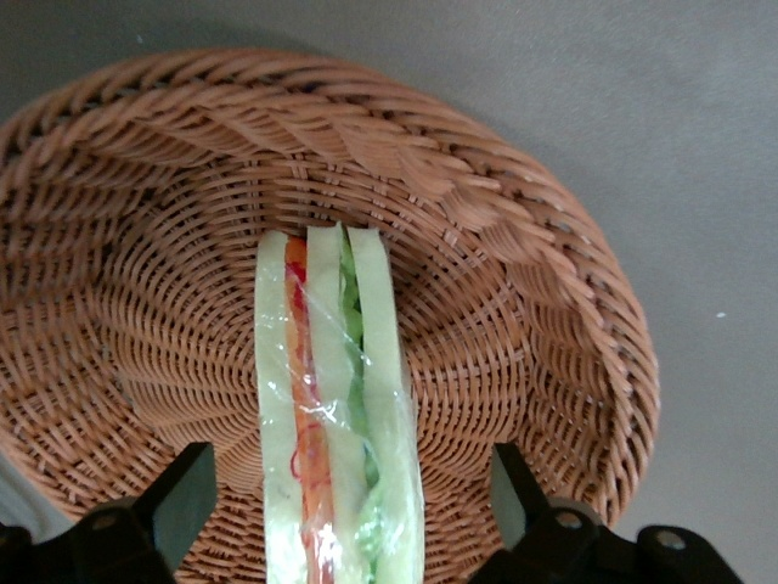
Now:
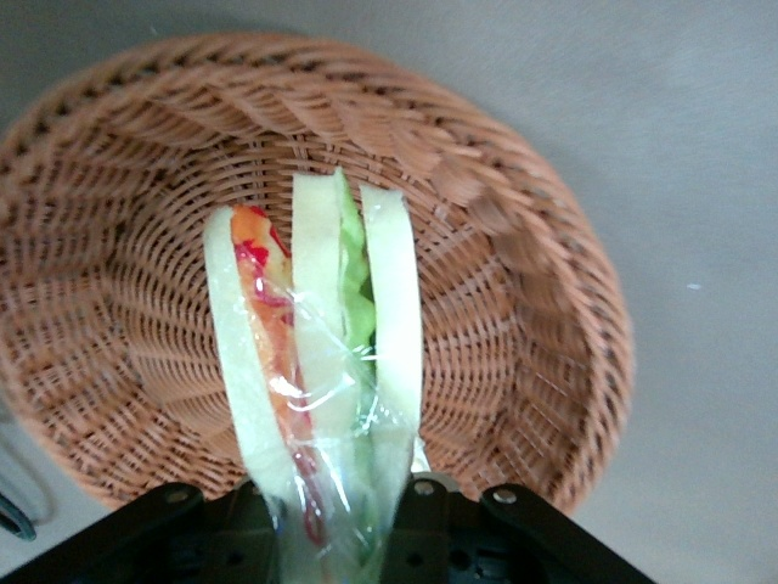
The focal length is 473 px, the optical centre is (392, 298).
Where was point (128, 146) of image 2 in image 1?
[111, 167]
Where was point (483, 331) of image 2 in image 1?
[494, 361]
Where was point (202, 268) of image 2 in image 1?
[195, 291]
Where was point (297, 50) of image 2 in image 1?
[296, 70]
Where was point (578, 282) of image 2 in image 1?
[602, 322]
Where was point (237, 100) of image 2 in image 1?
[230, 121]
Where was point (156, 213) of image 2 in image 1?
[145, 234]
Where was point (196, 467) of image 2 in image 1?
hidden
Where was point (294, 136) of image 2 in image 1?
[293, 155]
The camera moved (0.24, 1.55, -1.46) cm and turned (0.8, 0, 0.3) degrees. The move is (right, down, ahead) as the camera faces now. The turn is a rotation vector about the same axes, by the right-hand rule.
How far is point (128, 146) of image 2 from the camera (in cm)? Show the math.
Same point in image 1: (111, 167)
Lens distortion: small
Corrected for the turn = (111, 167) rotated by (-0.8, 0, -0.3) degrees = (111, 176)
Shift in y = 176 − 146 = 30 px
Pixels from centre = 176 − 298 = -122 px
Depth = (focal length × move down − pixels from centre × move ahead) ÷ shift = (473 × 1.55 − (-122) × (-1.46)) ÷ 30 = (733.15 − 178.12) ÷ 30 = 555.03 ÷ 30 = 18.5 cm
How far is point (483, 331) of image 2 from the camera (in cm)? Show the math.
Same point in image 1: (494, 361)
Lens distortion: small
Corrected for the turn = (494, 361) rotated by (-0.8, 0, -0.3) degrees = (495, 367)
Shift in y = 367 − 331 = 36 px
Pixels from centre = 367 − 298 = 69 px
Depth = (focal length × move down − pixels from centre × move ahead) ÷ shift = (473 × 1.55 − 69 × (-1.46)) ÷ 36 = (733.15 − (-100.74)) ÷ 36 = 833.89 ÷ 36 = 23.2 cm
